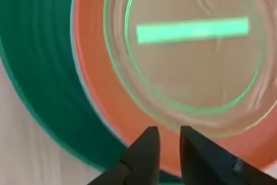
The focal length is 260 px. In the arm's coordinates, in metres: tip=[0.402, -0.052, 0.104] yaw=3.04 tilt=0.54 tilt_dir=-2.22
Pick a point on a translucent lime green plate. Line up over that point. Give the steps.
Translucent lime green plate: at (197, 34)
Where the gripper would land: (133, 129)
Error right in the image ≈ 0.058 m
Error up in the image ≈ 0.073 m
Image right, in the arm's axes = (cos(yaw), sin(yaw)) = (cos(3.04), sin(3.04)) = (-0.995, 0.101)
Image up, in the arm's axes = (-sin(yaw), cos(yaw)) = (-0.101, -0.995)
Move = error right * image right + error up * image up = 0.058 * (-0.995, 0.101) + 0.073 * (-0.101, -0.995) = (-0.065, -0.067) m
Goal = tip + move = (0.402, -0.052) + (-0.065, -0.067) = (0.337, -0.119) m
Length of the move = sqrt((-0.065)^2 + (-0.067)^2) = 0.093 m
Lined up to begin with (within 0.02 m)? 0.093 >= 0.02, so no
